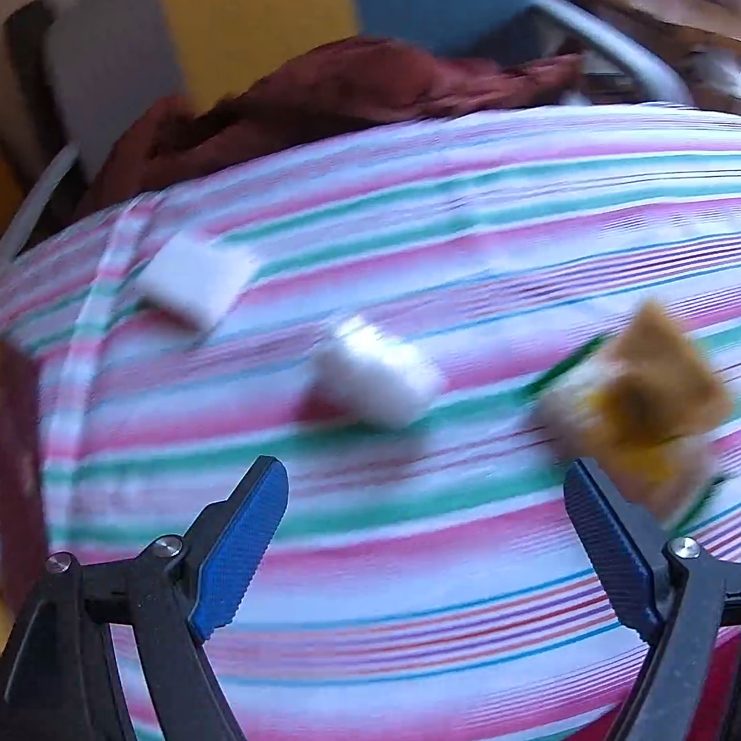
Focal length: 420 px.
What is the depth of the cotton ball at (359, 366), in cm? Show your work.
Actual size: about 6.3 cm
Opposite edges: (323, 342), (426, 412)
Size in pixels = sqrt((426 - 323)^2 + (412 - 342)^2) = 125 px
Depth = focal length * actual size / size in pixels = 420 * 6.3 / 125 = 21.2 cm
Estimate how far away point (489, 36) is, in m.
0.697
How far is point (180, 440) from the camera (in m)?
0.222
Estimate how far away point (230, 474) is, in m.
0.209
